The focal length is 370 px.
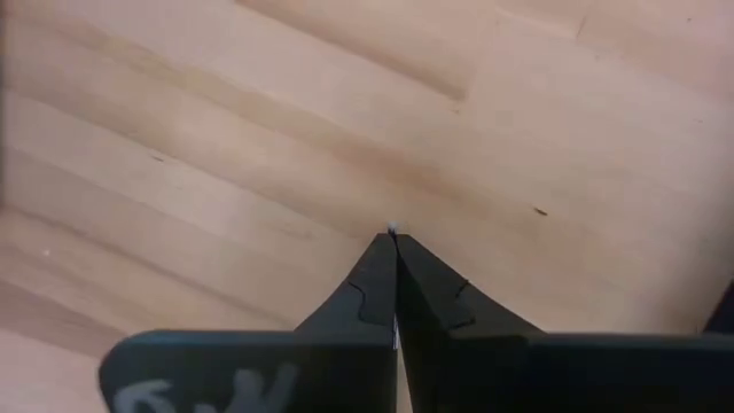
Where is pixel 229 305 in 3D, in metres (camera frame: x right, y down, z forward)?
(-0.044, 0.032, 0.122)

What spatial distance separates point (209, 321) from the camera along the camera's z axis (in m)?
0.123

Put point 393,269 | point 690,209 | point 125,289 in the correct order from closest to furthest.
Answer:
1. point 393,269
2. point 690,209
3. point 125,289

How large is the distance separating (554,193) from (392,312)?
2.73 inches

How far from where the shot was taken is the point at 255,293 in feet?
0.396

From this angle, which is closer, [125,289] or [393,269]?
[393,269]

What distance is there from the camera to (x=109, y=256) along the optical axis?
0.124 meters

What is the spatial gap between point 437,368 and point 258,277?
7.3cm

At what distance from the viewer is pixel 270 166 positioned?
0.374ft

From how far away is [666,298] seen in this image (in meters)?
0.107

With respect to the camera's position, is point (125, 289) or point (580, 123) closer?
point (580, 123)

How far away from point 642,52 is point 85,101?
165mm

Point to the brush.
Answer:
(392, 231)

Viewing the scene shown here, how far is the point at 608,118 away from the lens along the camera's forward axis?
102 mm

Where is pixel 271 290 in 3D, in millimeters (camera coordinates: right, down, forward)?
(-30, 27, 120)

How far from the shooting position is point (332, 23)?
0.106m

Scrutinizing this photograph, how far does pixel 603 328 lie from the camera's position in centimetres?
11.0
